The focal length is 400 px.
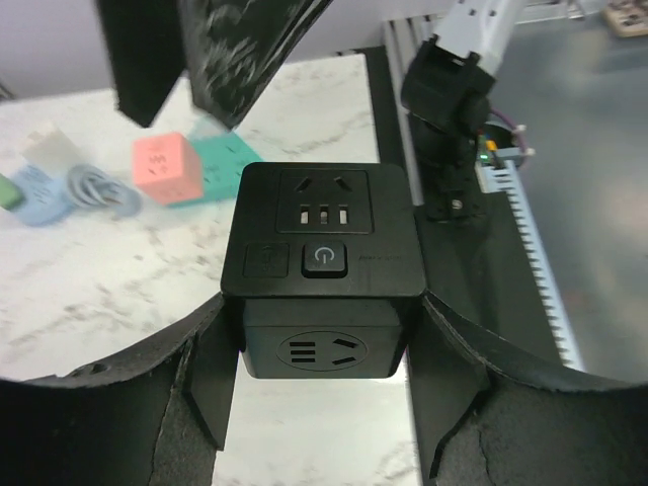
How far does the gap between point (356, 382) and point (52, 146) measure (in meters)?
0.483

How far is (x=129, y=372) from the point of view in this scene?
7.2cm

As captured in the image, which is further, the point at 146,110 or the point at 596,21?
the point at 596,21

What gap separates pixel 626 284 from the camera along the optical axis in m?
0.407

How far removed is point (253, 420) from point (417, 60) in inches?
15.36

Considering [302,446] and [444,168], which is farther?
[444,168]

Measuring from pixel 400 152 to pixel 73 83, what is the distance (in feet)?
2.104

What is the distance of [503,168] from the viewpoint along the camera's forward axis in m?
0.494

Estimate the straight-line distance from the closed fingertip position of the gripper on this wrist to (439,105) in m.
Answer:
0.304

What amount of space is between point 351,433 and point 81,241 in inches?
16.50

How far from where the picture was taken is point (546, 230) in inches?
17.58

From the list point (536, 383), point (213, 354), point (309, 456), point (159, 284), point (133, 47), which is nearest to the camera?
point (536, 383)

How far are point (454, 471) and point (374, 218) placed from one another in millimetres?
73

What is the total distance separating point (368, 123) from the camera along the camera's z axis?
561mm

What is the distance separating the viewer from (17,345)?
45.3 cm

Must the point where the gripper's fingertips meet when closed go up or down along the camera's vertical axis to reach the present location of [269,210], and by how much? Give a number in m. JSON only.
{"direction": "up", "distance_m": 0.030}

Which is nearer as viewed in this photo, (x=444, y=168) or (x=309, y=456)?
(x=309, y=456)

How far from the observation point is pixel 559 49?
0.589 m

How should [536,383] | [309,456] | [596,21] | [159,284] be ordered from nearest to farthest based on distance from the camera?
[536,383]
[309,456]
[159,284]
[596,21]

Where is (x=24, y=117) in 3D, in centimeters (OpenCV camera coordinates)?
(-51.6, -21.4, 66.3)

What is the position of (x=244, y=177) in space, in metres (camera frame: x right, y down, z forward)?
(-0.030, -0.023, 0.140)

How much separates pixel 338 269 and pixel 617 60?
66.4cm

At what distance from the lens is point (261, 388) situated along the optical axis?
1.305 feet

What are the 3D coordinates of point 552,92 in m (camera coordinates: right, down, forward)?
(0.311, -0.212, 0.549)

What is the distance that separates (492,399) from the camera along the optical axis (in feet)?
0.210

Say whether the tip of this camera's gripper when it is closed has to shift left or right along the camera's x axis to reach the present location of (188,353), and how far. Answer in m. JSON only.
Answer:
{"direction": "left", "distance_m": 0.031}

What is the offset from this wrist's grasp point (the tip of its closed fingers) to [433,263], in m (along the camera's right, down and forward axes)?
(0.117, 0.003, 0.291)
